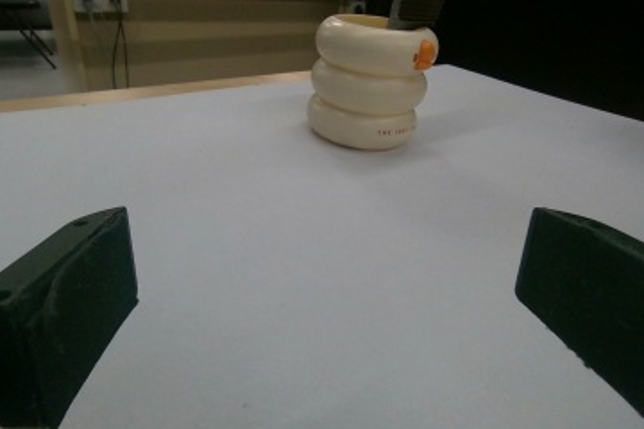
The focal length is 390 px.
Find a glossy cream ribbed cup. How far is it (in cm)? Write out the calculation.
Pixel: (367, 74)
Opposite edges: (314, 69), (423, 96)
Apparent span = sqrt((423 - 314)^2 + (96 - 69)^2) = 112 px
Real span ≈ 9.6 cm
Depth = focal length * real span / apparent span = 390 * 9.6 / 112 = 33.4 cm
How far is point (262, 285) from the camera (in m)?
0.199
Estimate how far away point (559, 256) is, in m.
0.082
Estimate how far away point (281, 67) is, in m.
1.739
